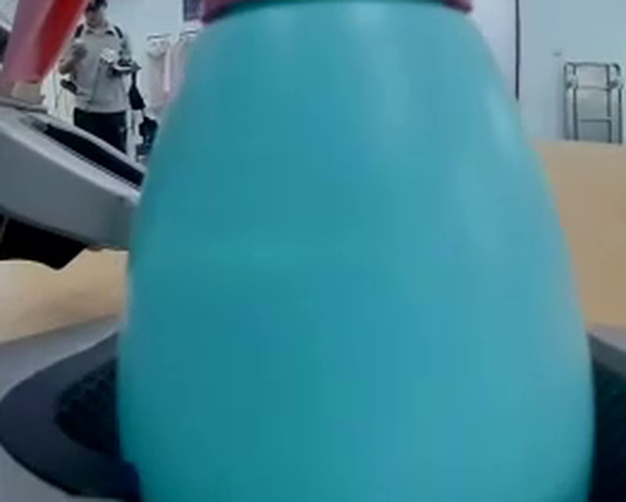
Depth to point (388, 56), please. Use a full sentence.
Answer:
Relative to the camera, point (388, 56) sits at a depth of 10.4 cm.
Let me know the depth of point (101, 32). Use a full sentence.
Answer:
In this image, the depth of point (101, 32) is roughly 172.4 cm.
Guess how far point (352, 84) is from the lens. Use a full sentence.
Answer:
From the viewpoint of this photo, point (352, 84) is 10.7 cm away.
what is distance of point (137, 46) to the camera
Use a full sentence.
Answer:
In camera coordinates, point (137, 46) has a depth of 373.9 cm.
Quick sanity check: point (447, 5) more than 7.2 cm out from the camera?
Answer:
yes
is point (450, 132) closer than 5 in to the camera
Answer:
yes
